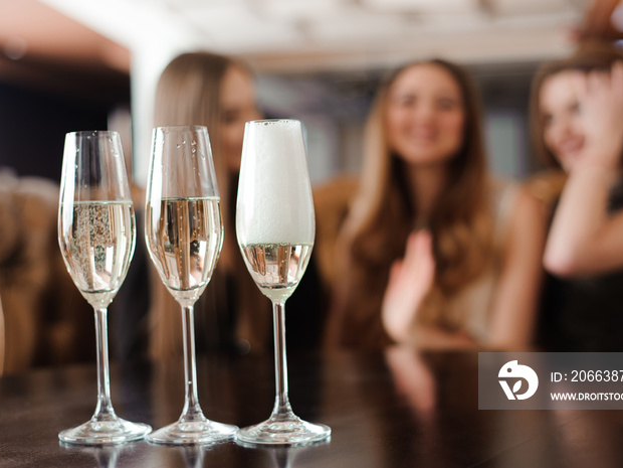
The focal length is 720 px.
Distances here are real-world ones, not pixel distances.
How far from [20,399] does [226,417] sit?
28cm

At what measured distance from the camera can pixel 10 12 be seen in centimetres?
350

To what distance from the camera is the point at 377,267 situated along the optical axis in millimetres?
2142

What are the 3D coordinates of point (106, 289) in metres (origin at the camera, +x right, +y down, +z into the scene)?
(-0.17, 0.04, 0.59)

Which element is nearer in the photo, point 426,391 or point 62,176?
point 62,176

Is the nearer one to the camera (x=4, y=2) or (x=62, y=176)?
(x=62, y=176)

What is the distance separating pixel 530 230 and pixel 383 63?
181cm

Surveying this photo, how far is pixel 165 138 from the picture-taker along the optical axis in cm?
57

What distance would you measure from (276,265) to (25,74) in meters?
3.78

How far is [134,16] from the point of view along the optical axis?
4242 millimetres

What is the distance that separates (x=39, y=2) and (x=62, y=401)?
10.9 ft

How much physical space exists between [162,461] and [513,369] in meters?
0.45

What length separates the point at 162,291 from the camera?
1831 millimetres

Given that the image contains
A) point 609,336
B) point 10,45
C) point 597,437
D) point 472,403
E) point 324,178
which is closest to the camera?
point 597,437

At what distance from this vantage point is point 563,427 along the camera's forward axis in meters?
0.57

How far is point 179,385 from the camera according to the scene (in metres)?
0.86

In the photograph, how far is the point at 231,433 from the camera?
561mm

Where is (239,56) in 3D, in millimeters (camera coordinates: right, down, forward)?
(-375, -923, 3758)

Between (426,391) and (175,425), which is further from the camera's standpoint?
(426,391)

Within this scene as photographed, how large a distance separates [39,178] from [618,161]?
2927mm

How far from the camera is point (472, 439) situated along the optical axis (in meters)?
0.53

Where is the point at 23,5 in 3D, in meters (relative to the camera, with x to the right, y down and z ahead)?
(-1.41, -1.12, 3.53)

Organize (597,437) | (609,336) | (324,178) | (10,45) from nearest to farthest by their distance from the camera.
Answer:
(597,437) → (609,336) → (324,178) → (10,45)
